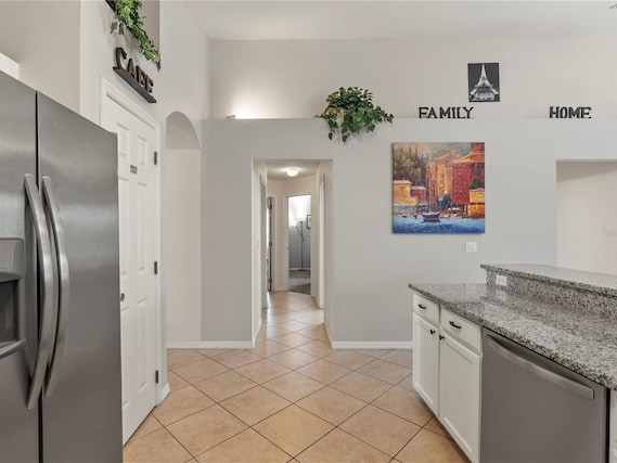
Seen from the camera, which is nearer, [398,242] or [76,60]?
[76,60]

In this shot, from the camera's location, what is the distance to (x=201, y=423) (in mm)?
2091

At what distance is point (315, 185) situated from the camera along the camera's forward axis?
6154 millimetres

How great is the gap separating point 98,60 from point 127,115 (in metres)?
0.36

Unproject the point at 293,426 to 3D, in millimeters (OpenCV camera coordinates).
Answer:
(-107, 1309, 2081)

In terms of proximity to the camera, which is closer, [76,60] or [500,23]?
[76,60]

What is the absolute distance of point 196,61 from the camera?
3348mm

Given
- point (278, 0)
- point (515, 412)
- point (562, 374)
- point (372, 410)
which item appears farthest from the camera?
point (278, 0)

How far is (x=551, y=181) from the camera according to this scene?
3.57 meters

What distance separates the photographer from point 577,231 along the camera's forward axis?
4.60 m

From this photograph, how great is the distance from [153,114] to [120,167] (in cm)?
67

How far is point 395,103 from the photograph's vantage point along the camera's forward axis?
406 cm

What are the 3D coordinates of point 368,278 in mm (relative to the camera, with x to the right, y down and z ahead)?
(659, 524, 3525)

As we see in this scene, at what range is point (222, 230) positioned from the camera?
11.2ft

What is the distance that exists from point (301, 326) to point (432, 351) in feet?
7.77

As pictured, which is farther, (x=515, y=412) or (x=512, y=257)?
(x=512, y=257)

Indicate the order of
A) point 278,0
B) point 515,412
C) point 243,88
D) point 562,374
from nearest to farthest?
point 562,374 < point 515,412 < point 278,0 < point 243,88

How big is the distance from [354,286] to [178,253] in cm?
200

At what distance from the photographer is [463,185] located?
3534 mm

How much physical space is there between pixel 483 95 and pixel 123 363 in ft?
15.5

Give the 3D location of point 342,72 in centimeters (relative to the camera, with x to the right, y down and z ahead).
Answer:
(42, -206, 405)

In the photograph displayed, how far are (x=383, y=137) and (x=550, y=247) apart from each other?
7.25 ft

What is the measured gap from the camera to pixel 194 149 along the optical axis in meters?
3.37
